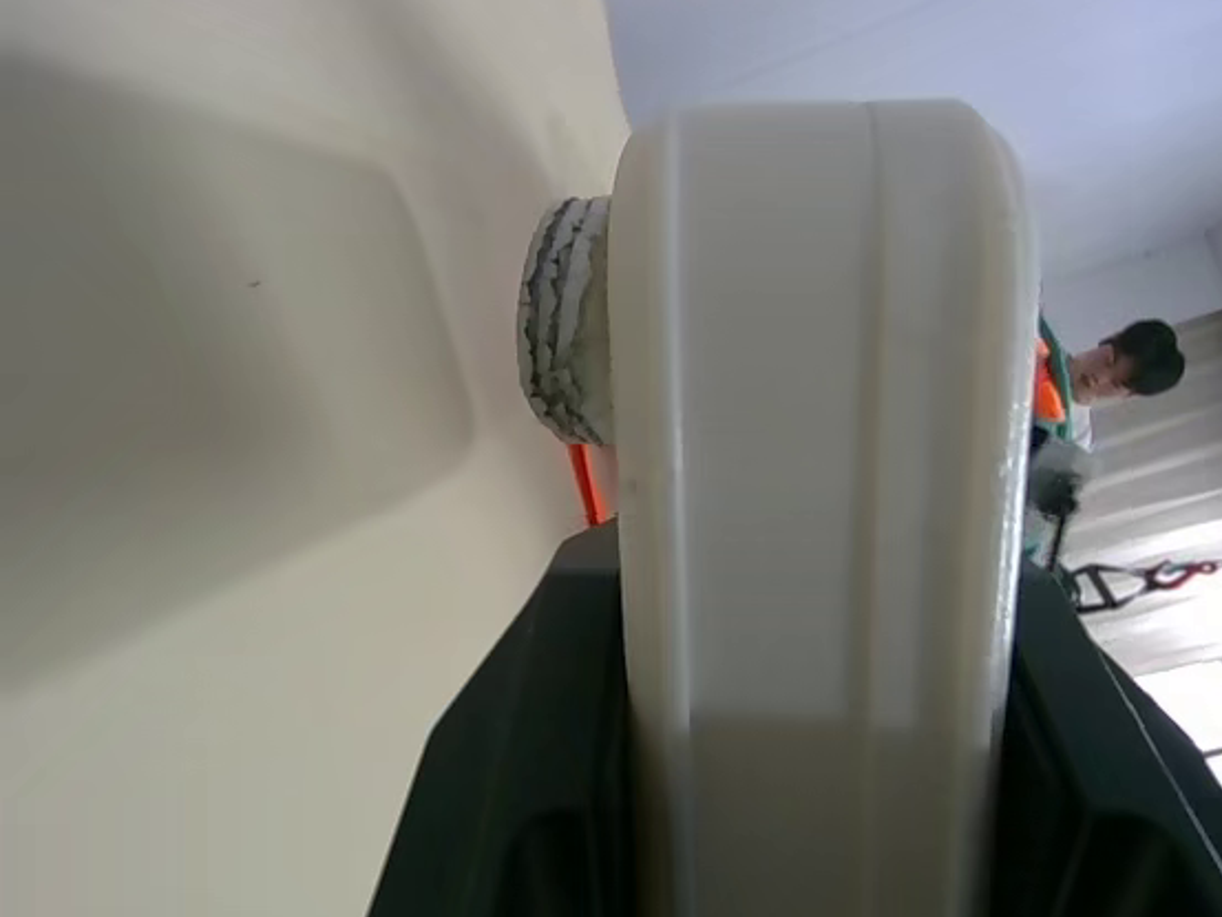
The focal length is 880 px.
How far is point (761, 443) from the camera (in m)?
0.062
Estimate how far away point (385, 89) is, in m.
0.262
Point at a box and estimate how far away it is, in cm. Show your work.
Pixel: (818, 504)
Endpoints: (622, 555), (1017, 555)
Span in pixels = 1017 − 622 = 395 px
Actual span ≈ 2.8 cm
Distance = focal length × actual span ÷ span in pixels = 880 × 2.8 ÷ 395 = 6.2 cm
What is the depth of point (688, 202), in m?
0.062
